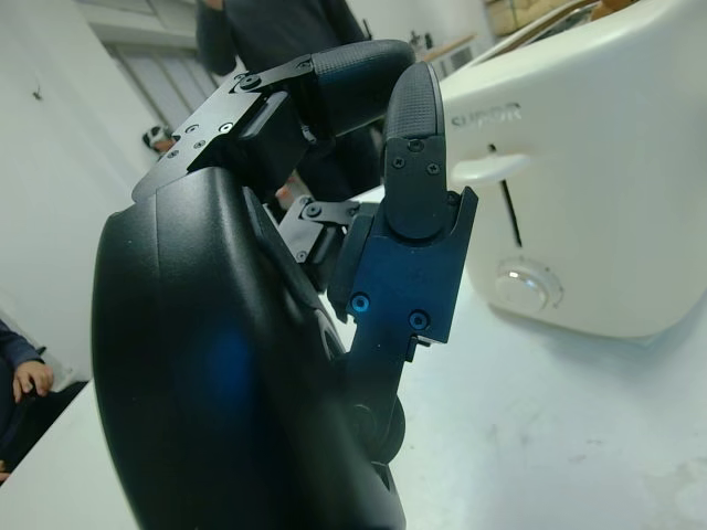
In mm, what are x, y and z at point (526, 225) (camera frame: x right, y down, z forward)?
(97, -16, 176)

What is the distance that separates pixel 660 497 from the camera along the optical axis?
128 mm

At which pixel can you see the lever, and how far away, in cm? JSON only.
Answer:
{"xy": [492, 166], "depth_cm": 15.8}

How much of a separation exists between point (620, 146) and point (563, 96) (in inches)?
1.20

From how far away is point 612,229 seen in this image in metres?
0.15

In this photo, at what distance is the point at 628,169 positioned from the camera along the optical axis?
134mm

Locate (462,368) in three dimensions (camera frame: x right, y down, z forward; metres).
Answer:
(0.081, 0.077, 0.227)

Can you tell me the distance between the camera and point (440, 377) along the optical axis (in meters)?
0.23

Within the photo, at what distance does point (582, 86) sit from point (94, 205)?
6.595 feet

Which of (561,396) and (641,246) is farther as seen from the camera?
(561,396)

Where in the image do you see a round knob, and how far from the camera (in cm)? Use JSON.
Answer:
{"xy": [528, 289], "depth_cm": 18.8}

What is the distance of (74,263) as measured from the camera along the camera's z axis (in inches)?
57.71

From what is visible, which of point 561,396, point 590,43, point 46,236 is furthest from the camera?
point 46,236

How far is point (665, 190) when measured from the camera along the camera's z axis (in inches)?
5.38

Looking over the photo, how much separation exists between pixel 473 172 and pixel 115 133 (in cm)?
225.8

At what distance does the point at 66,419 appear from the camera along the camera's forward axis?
43.3cm

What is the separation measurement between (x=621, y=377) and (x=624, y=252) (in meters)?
0.07

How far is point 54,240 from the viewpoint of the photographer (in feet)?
4.66

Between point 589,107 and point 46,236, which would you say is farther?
point 46,236
